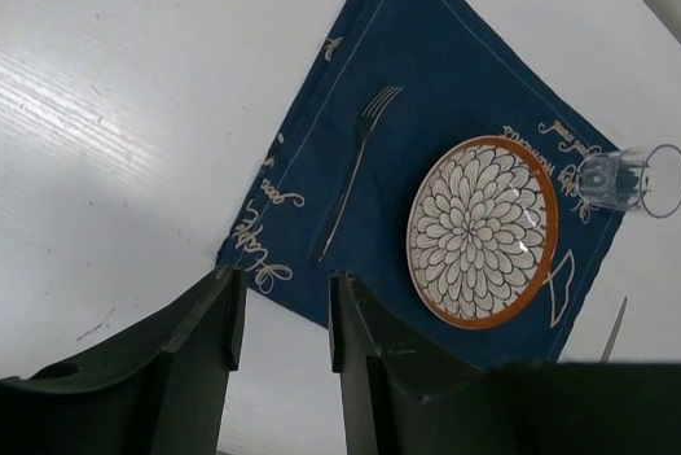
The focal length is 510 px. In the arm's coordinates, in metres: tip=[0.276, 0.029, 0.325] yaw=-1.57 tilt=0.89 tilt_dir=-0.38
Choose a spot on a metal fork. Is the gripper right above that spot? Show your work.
Metal fork: at (369, 117)
Spot straight below the gripper: (149, 214)
Error right in the picture ≈ 0.211 m
Error up in the picture ≈ 0.093 m
Picture right, in the arm's axes = (cos(yaw), sin(yaw)) = (cos(-1.57), sin(-1.57)) = (0.001, -1.000)
Picture up, in the arm's axes = (-sin(yaw), cos(yaw)) = (1.000, 0.001)
Move = error right × picture right + error up × picture up = 0.211 × (0.001, -1.000) + 0.093 × (1.000, 0.001) = (0.093, -0.211) m
New position = tip + move = (0.276, 0.029) + (0.093, -0.211) = (0.369, -0.182) m
Distance to move = √(0.093² + (-0.211)²) = 0.231 m
Lined up (within 0.02 m)? 0.231 ≥ 0.02, so no
